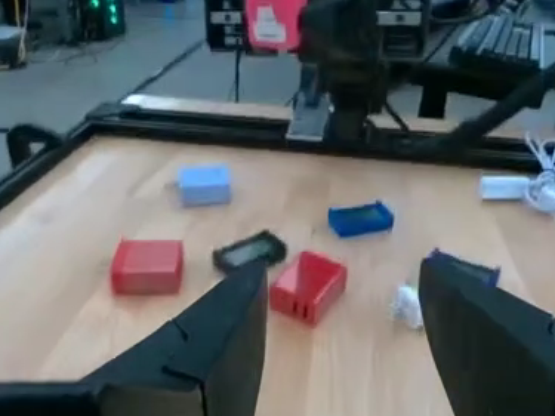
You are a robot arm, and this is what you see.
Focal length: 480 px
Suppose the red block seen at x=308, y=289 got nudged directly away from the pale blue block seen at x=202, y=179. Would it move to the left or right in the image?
right
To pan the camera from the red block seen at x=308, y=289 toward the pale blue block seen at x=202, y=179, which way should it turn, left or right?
left
